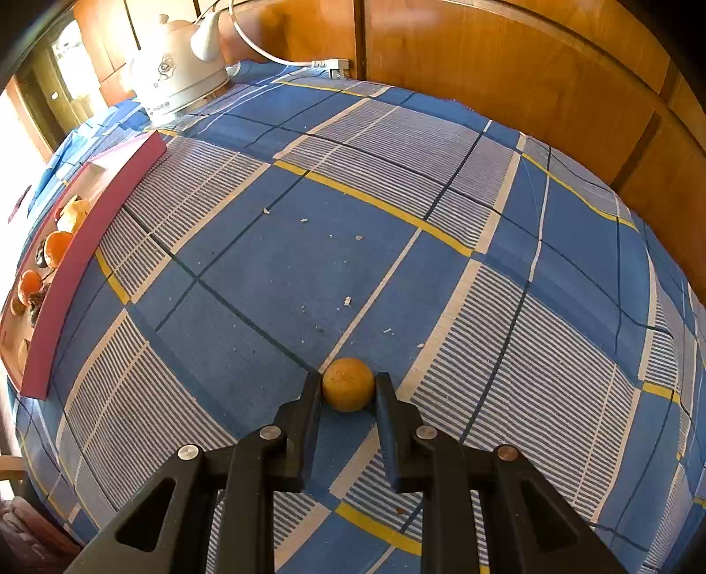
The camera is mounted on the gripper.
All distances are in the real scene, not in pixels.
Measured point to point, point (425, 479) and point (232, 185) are 216 millimetres apart.
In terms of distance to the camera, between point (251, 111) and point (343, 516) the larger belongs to point (251, 111).
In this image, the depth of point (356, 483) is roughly 103 millimetres.
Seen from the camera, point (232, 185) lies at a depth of 181 millimetres.
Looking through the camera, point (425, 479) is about 63 millimetres away.
